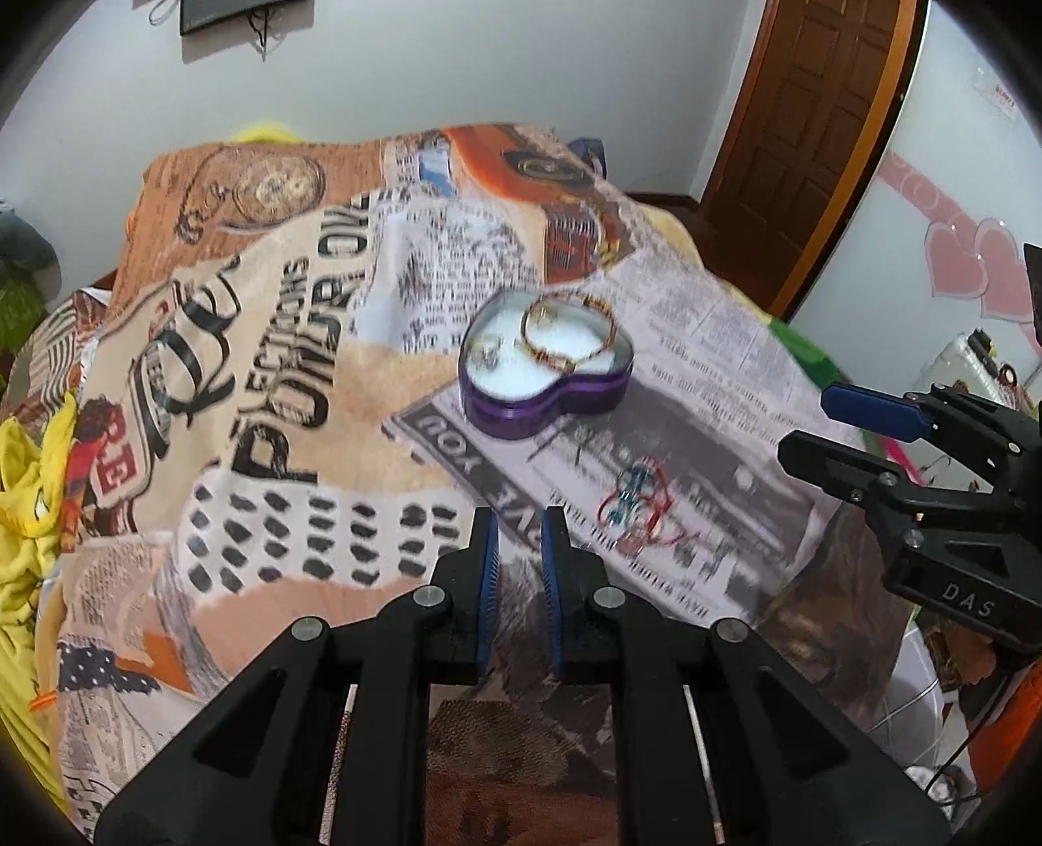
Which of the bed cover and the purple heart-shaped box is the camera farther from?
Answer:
the purple heart-shaped box
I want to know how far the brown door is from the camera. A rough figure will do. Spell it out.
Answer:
one hundred ten centimetres
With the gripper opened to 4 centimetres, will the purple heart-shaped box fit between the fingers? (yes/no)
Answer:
no
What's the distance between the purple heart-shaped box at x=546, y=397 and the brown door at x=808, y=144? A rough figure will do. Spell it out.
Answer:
one hundred ninety-six centimetres
